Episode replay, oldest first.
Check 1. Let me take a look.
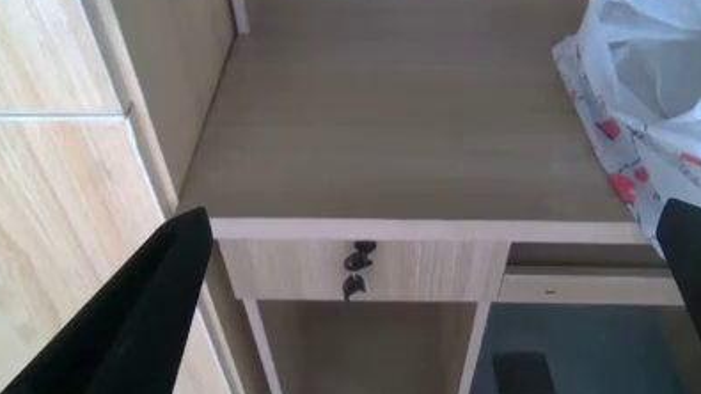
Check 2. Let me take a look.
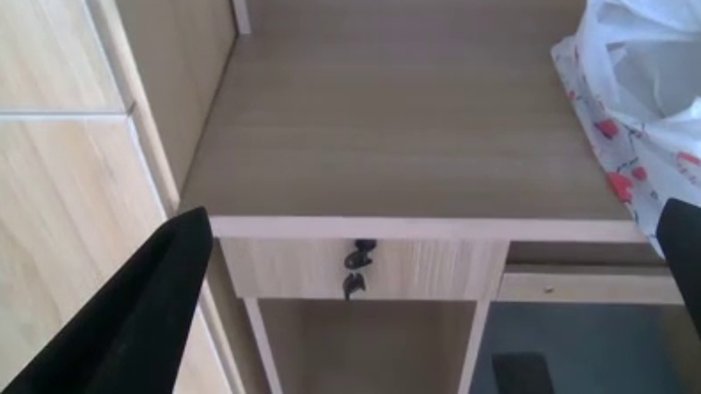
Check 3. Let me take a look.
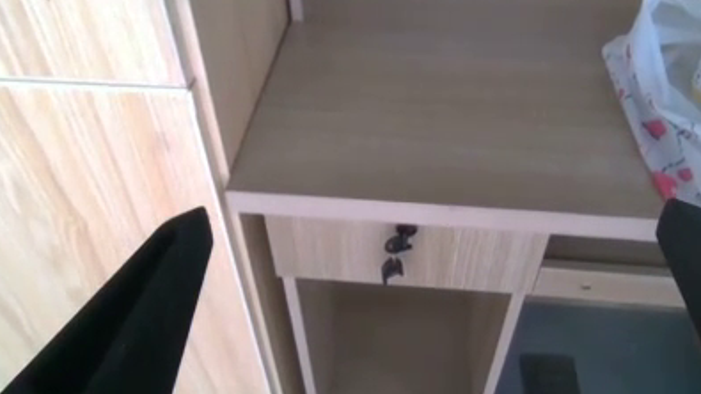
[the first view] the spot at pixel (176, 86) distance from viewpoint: 21 in.
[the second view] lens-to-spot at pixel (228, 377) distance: 29 in.
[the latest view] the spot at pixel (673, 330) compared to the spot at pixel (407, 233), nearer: The spot at pixel (407, 233).
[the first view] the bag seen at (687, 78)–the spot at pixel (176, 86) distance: 22 in.
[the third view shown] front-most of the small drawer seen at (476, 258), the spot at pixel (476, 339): The small drawer seen at (476, 258).
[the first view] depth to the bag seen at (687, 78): 25 in.
